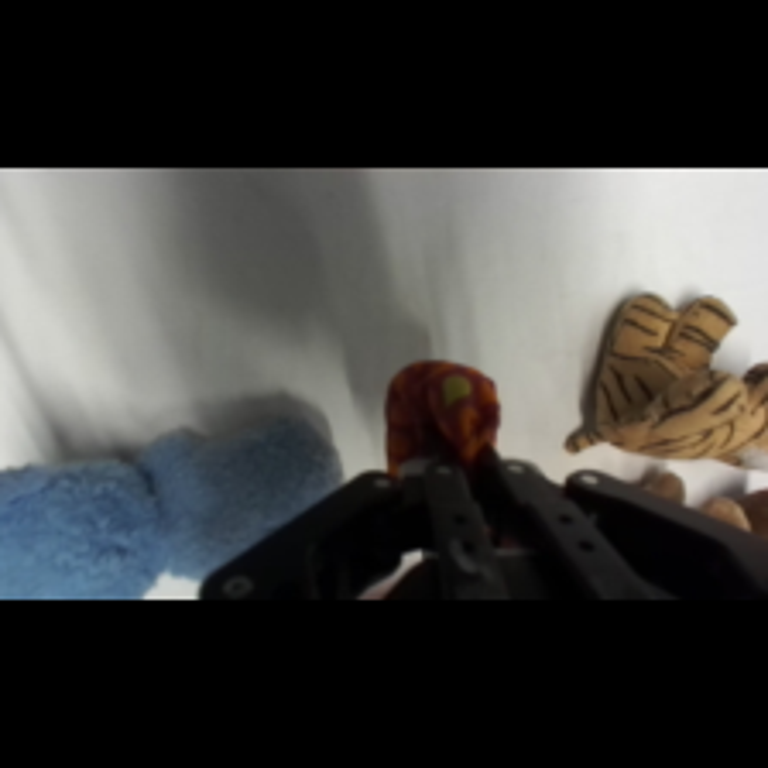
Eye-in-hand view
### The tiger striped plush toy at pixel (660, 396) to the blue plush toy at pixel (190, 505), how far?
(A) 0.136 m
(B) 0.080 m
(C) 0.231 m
(C) 0.231 m

